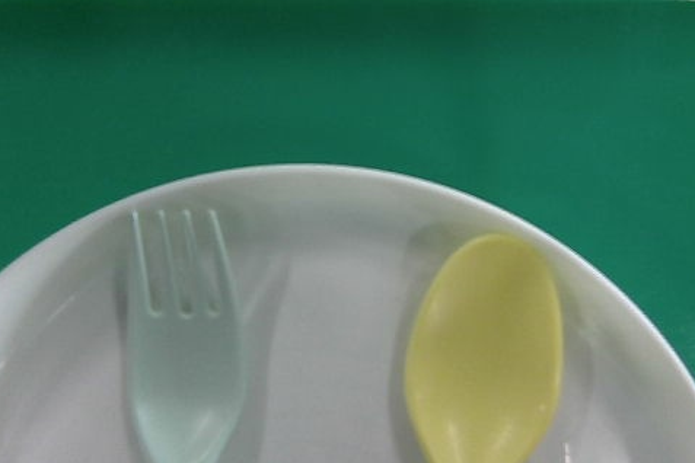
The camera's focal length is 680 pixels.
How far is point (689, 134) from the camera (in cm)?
16.1
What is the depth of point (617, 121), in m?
0.161
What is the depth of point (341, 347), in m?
0.157
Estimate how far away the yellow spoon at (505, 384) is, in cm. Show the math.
Real size ≈ 3.4 cm
Edge pixels: (404, 384), (561, 384)
Size in pixels = 561 − 404 = 157 px
Depth = focal length × real size ÷ size in pixels = 680 × 3.4 ÷ 157 = 14.7 cm
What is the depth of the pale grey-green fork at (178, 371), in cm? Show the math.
Real size ≈ 2.7 cm
Edge pixels: (126, 371), (245, 371)
Size in pixels = 245 − 126 = 119 px
Depth = focal length × real size ÷ size in pixels = 680 × 2.7 ÷ 119 = 15.4 cm
